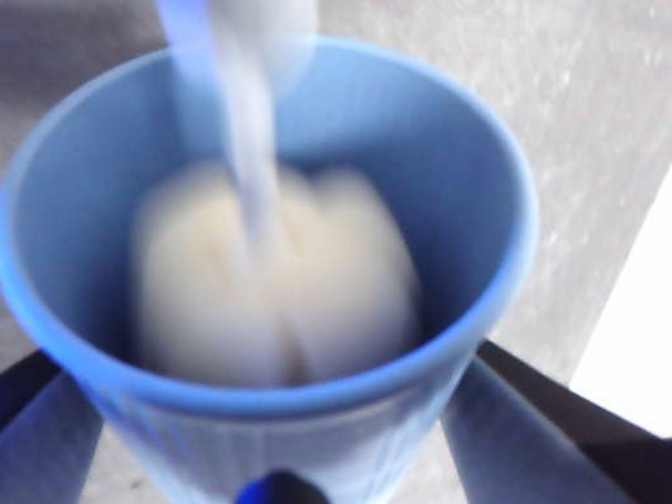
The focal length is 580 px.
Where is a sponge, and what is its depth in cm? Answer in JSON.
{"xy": [276, 292], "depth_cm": 10.9}
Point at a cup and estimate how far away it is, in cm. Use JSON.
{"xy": [264, 408], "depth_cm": 6.0}
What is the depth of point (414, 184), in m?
0.11
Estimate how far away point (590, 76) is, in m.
0.38
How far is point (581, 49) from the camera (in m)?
0.36
